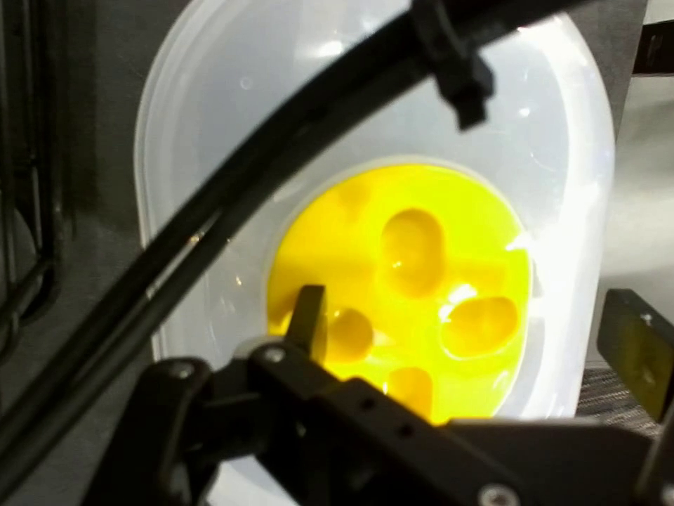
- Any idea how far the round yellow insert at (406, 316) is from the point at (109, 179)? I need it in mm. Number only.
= 164
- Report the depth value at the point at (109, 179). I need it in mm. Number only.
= 252
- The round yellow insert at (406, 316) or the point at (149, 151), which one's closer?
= round yellow insert at (406, 316)
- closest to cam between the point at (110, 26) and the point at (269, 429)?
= point at (269, 429)
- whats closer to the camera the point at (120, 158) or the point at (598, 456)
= point at (598, 456)
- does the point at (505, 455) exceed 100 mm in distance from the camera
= no
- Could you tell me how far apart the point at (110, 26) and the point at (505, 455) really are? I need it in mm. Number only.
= 237
